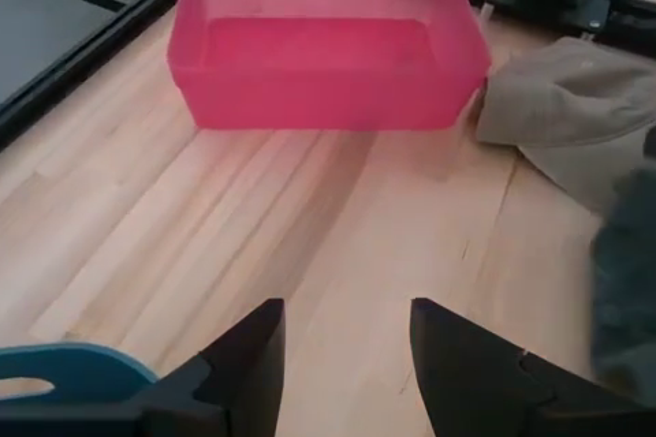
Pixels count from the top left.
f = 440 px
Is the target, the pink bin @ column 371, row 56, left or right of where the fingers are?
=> right
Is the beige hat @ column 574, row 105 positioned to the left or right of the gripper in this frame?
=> right
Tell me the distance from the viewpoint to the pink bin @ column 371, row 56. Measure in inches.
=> approximately 18.2in
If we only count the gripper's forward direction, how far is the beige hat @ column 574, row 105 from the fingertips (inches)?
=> approximately 11.1in
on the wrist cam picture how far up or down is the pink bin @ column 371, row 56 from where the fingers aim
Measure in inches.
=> 3.3in up
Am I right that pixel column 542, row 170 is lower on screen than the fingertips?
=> no
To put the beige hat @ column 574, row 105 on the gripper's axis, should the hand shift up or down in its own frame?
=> up
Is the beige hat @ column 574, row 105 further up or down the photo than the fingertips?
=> up
